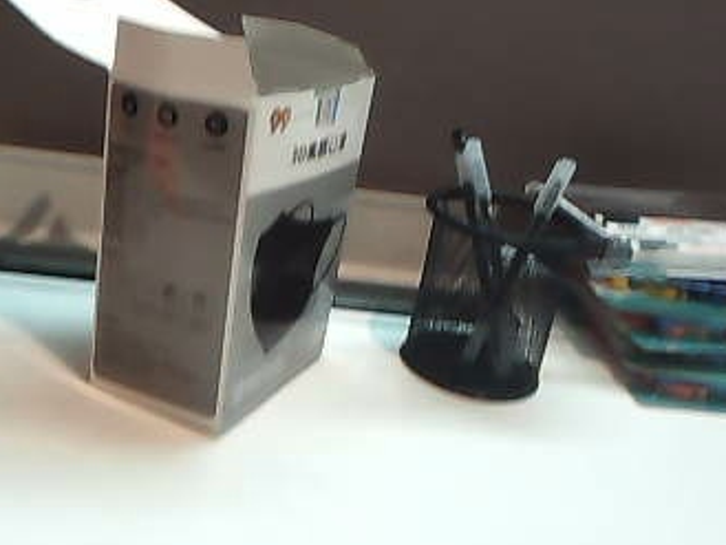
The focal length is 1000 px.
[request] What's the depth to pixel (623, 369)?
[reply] around 659 millimeters
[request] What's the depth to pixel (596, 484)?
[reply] around 523 millimeters
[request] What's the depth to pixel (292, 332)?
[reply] around 536 millimeters
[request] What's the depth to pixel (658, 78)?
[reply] around 766 millimeters
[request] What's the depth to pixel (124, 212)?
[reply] around 475 millimeters
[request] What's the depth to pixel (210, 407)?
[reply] around 489 millimeters
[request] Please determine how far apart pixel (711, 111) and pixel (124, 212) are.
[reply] around 496 millimeters
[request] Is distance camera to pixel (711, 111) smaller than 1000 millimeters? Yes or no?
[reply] yes
